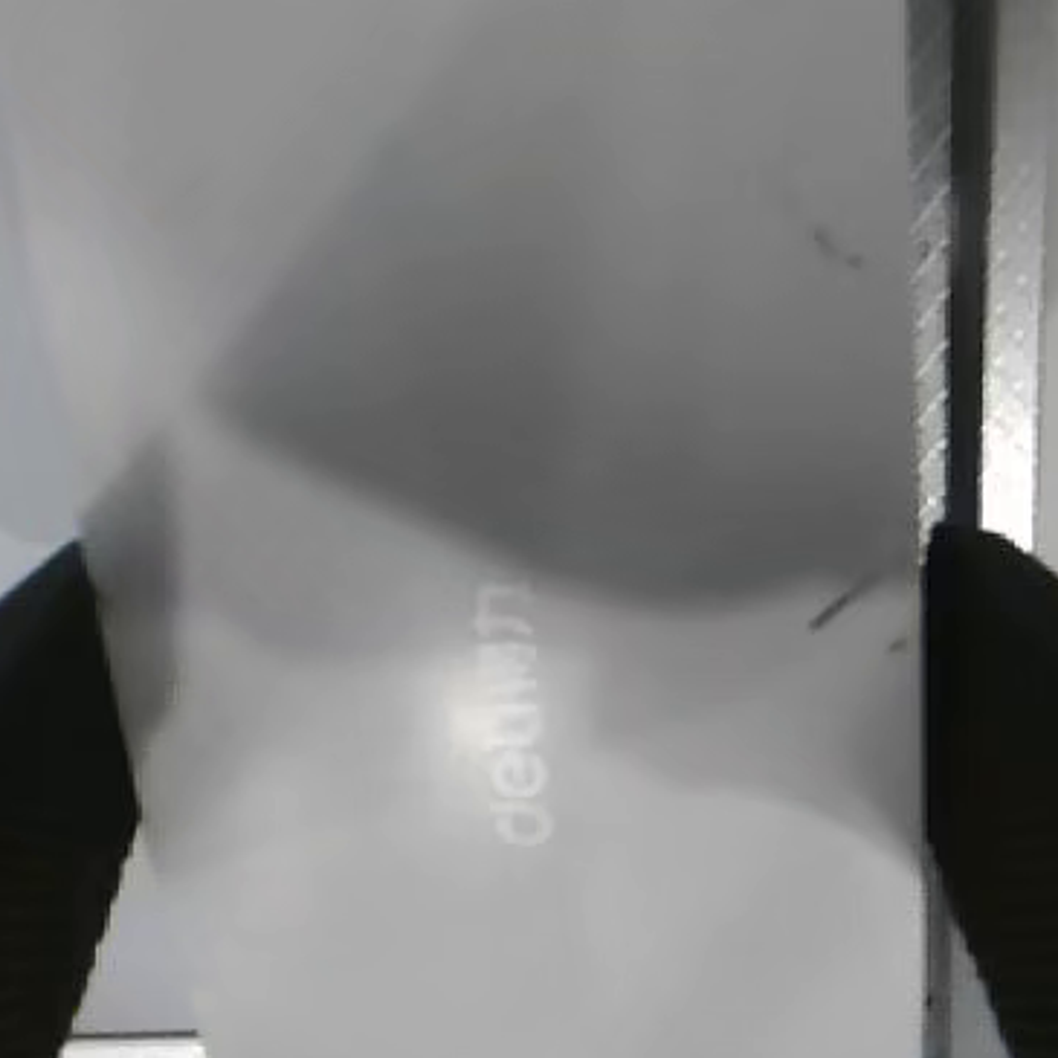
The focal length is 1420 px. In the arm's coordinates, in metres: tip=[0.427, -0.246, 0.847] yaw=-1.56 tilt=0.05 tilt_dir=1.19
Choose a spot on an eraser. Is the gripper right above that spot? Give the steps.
Eraser: at (476, 413)
Where the gripper would land: (529, 625)
Offset right in the picture ≈ -0.003 m
Offset up in the picture ≈ 0.026 m
Picture right, in the arm's axes = (cos(yaw), sin(yaw)) = (cos(-1.56), sin(-1.56)) = (0.011, -1.000)
Picture up, in the arm's axes = (-sin(yaw), cos(yaw)) = (1.000, 0.011)
Move = offset right × picture right + offset up × picture up = -0.003 × (0.011, -1.000) + 0.026 × (1.000, 0.011) = (0.026, 0.003) m
Goal = tip + move = (0.427, -0.246) + (0.026, 0.003) = (0.453, -0.243) m
Length of the move = √(0.026² + 0.003²) = 0.026 m
Lined up (within 0.02 m)? 0.026 ≥ 0.02, so no
